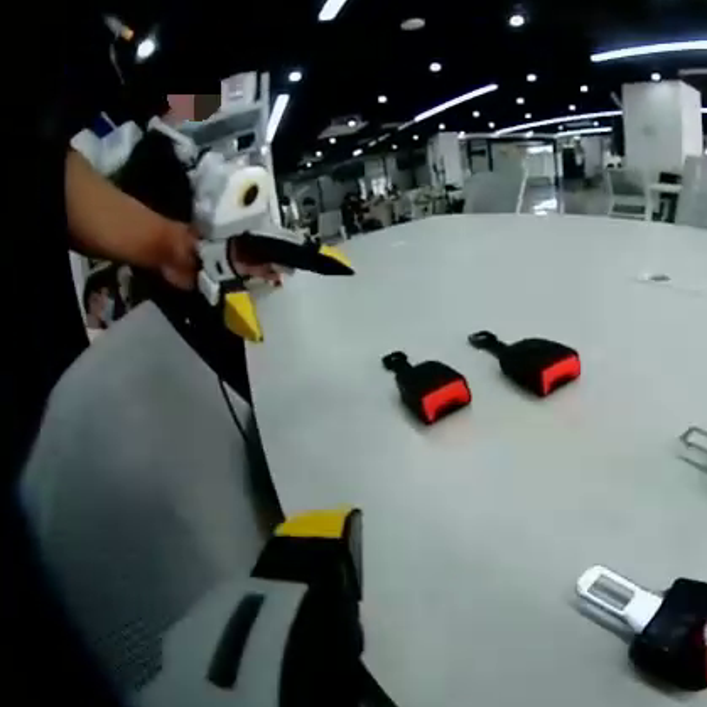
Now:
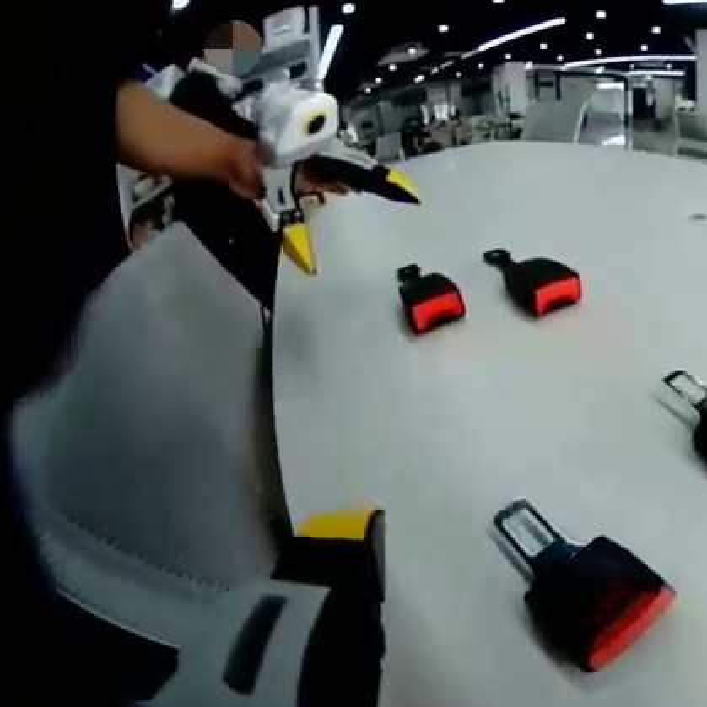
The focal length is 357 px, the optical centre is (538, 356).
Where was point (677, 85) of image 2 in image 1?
[605, 141]
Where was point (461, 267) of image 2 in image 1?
[449, 352]
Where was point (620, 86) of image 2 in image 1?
[549, 149]
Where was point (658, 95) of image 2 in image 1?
[587, 153]
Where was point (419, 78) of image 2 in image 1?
[357, 152]
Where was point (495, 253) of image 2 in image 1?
[480, 336]
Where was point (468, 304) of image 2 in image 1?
[472, 390]
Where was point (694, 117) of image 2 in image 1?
[624, 172]
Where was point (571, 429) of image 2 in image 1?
[610, 497]
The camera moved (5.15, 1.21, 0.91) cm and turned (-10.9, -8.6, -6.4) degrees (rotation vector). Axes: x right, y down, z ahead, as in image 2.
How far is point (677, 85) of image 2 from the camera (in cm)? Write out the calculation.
In image 1: (605, 141)
Lens distortion: too large to triangulate
Depth by eye ≈ 405.2 cm
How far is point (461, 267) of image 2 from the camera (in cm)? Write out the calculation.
In image 1: (449, 352)
Lens distortion: small
Without the rotation = (449, 352) rotated by (10.9, 8.6, 6.4) degrees = (508, 277)
Parallax in x = 508 - 461 = 47 px
Pixels from centre = 508 - 538 = -30 px
Depth = (focal length × move right - pixels from centre × move ahead) / parallax = (357 × 5.15 - (-30) × 0.91) / 47 = (1838.55 - (-27.3)) / 47 = 1865.85 / 47 = 39.7 cm
